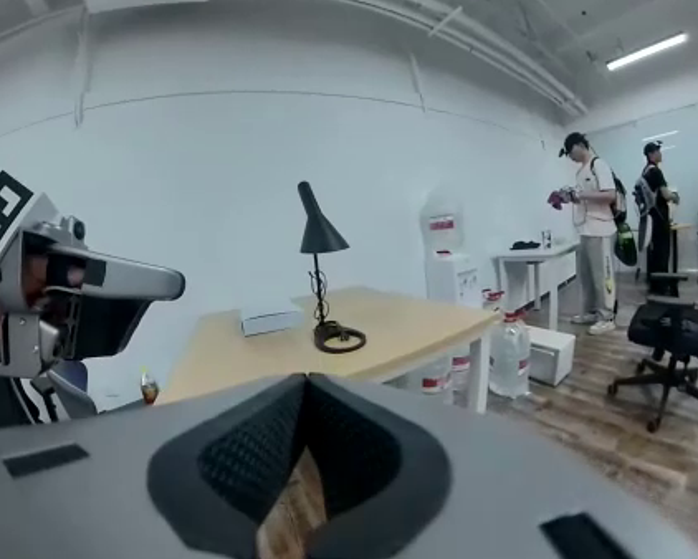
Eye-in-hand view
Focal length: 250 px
Does the camera see the spot at (x=397, y=134) from a shorter distance than the lamp @ (x=316, y=225)?
(1) Yes (2) No
(2) No

I'd like to know the distance between the spot at (x=273, y=91) and the lamp @ (x=316, y=225).
(1) 9.0 feet (2) 6.3 feet (3) 3.2 feet (4) 4.5 feet
(4) 4.5 feet

Compared with the spot at (x=273, y=91), is the spot at (x=482, y=406) closer to the camera?
(1) No (2) Yes
(2) Yes

